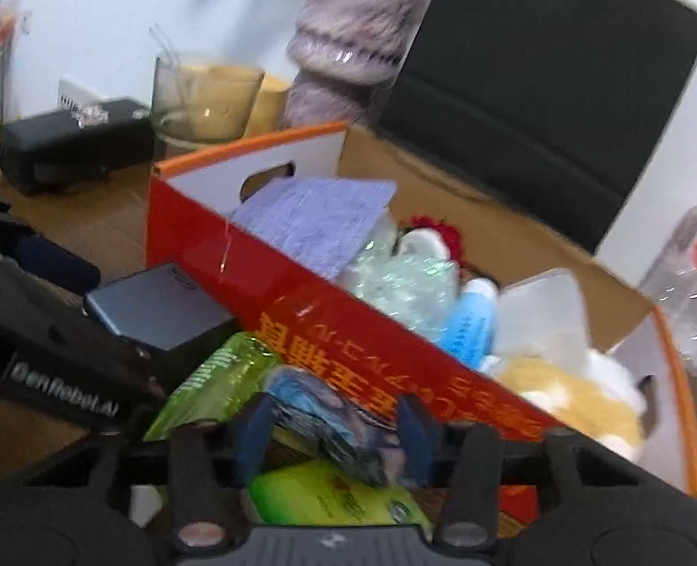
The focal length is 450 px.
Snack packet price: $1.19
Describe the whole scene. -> An open red box with an orange rim sits on a brown surface, holding a purple cloth, a blue tube with a white cap, a yellow-and-white soft item and other things. Shiny green packets lie in front of it, near the dark jaws of a gripper. Behind it are a glass cup, a dark panel and a pale wall.
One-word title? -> Clutter
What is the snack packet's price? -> The snack packet costs $1.19.
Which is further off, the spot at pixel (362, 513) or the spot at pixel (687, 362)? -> The spot at pixel (687, 362)
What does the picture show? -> A gripper is in front of a red cardboard box of assorted items, with shiny packets lying beside the box.
